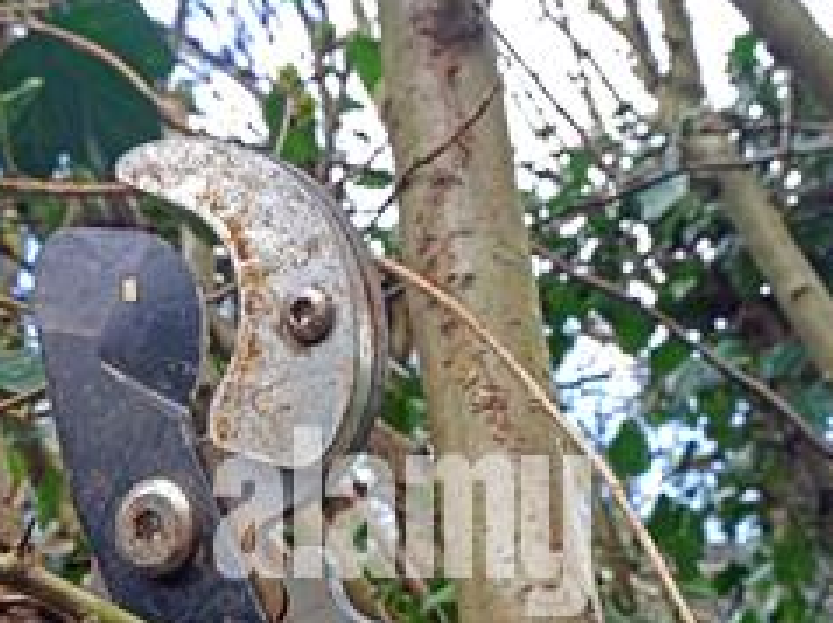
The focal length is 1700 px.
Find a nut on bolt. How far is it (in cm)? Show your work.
Position in the image: (155, 526)
Opposite edges: (155, 481), (155, 572)
Size in the image = 572 - 481 = 91 px
Real size ~ 1.8 cm
Depth = focal length * real size / size in the image = 1700 * 1.8 / 91 = 33.6 cm
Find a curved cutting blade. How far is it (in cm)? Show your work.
Position in the image: (271, 281)
Opposite edges: (218, 141), (337, 453)
Size in the image = sqrt((337 - 218)**2 + (453 - 141)**2) = 334 px
Real size ~ 6.8 cm
Depth = focal length * real size / size in the image = 1700 * 6.8 / 334 = 34.6 cm
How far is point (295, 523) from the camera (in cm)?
35.2
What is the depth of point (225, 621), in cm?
32.9
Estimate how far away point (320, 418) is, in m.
0.341
